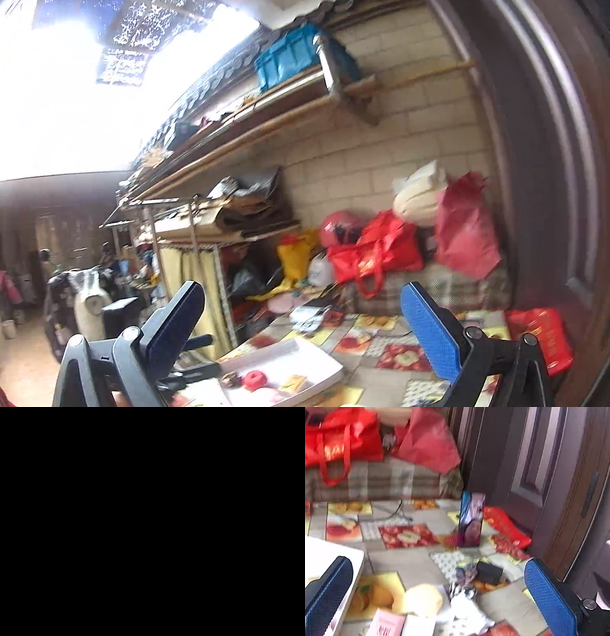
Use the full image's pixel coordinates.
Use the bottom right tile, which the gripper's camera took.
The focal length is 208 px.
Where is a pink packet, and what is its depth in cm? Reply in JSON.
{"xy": [387, 629], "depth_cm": 28.4}
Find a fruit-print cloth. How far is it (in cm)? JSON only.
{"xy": [408, 559], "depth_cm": 51.2}
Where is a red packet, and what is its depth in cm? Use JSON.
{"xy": [507, 526], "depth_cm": 96.3}
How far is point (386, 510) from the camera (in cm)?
73.3
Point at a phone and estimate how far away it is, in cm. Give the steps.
Pixel: (471, 520)
Opposite edges: (467, 547), (474, 492)
Span in pixels = sqrt((474 - 467)**2 + (547 - 492)**2) = 55 px
True span ~ 16.2 cm
Distance from the camera = focal length * true span / span in pixels = 208 * 16.2 / 55 = 61.3 cm
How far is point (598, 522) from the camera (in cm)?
53.6
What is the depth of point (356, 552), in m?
0.432
